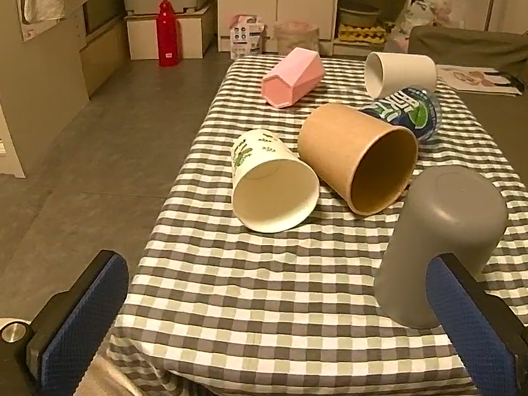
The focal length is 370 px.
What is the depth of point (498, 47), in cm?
120.0
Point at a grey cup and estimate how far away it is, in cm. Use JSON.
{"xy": [442, 241], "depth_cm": 18.2}
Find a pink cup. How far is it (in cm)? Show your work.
Pixel: (293, 84)
Edges: (278, 62), (307, 94)
Size in pixels = sqrt((307 - 278)**2 + (94 - 62)**2) = 43 px
True size ~ 5.8 cm
Depth = focal length * true size / size in pixels = 370 * 5.8 / 43 = 49.9 cm
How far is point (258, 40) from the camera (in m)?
2.022
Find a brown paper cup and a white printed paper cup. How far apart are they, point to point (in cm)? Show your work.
Brown paper cup: at (358, 158), depth ~ 28.4 cm
White printed paper cup: at (272, 182), depth ~ 28.5 cm
Difference in the image plane ~ 7.0 cm
Depth difference = 28.5 - 28.4 = 0.1 cm
Straight-line distance = sqrt(difference in the image plane**2 + depth difference**2) = sqrt(7.0**2 + 0.1**2) = 7.0 cm
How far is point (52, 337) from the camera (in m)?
0.063
